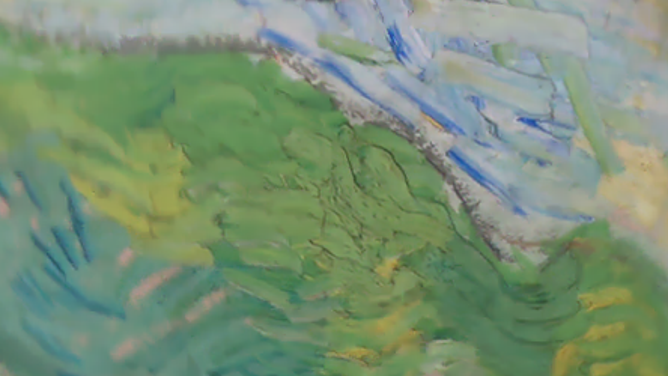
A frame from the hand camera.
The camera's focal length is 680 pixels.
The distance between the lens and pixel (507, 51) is 13.2 inches.
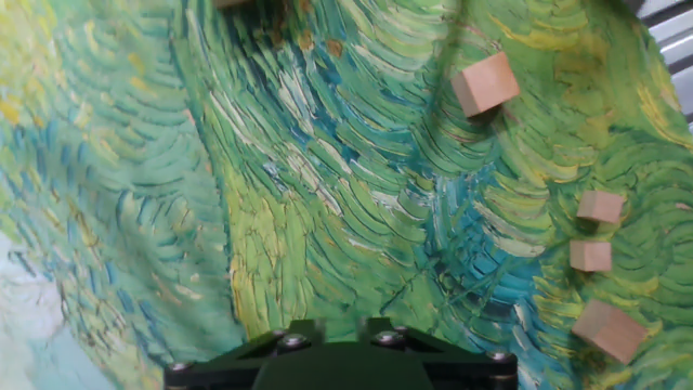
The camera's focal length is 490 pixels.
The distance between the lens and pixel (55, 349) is 13.0 inches.
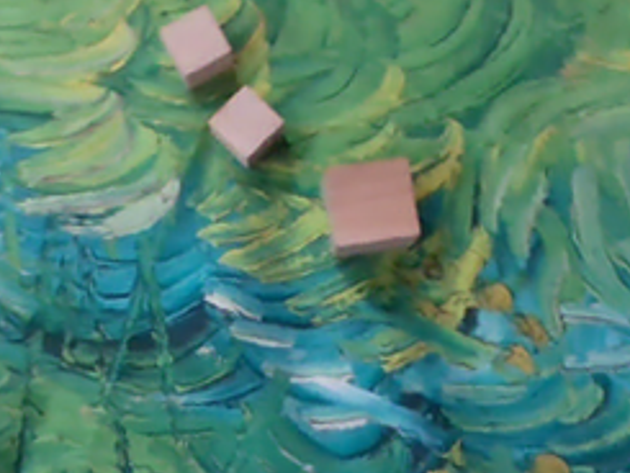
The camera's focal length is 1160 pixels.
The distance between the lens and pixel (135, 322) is 16.8 inches.
